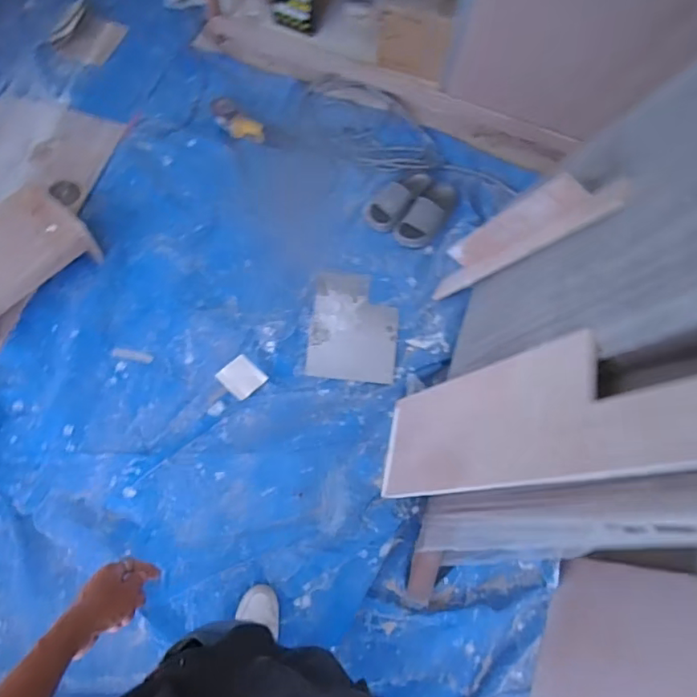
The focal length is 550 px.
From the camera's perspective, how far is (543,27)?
1734 millimetres

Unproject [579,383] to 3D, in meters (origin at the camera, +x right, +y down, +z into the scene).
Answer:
(0.413, 0.063, 0.981)

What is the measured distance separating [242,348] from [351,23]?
4.575 feet

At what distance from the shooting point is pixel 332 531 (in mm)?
1339

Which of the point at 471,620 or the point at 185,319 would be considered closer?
the point at 471,620

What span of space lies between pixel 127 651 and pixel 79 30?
7.035ft

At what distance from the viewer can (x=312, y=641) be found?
1.28m

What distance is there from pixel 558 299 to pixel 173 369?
103.3cm

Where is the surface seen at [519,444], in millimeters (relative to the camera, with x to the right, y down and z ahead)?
(338, 189, 1079)

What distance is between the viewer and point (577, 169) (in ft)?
4.25

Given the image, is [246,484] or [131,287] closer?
[246,484]

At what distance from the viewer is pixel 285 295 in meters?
1.64

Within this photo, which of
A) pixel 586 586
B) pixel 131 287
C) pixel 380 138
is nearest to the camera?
pixel 586 586

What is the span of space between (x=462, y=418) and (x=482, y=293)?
409 mm

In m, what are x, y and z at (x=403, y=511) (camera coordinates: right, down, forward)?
(0.140, 0.415, 1.392)

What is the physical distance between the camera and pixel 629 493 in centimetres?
86.8

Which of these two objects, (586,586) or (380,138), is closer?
(586,586)

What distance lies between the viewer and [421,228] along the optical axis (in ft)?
5.76

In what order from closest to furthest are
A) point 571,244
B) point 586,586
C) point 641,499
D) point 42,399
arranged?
point 641,499
point 571,244
point 586,586
point 42,399

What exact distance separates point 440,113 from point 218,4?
2.987 feet

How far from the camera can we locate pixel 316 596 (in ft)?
4.33

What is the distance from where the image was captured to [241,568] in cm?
134.2

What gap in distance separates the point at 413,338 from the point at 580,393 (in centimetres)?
70.4
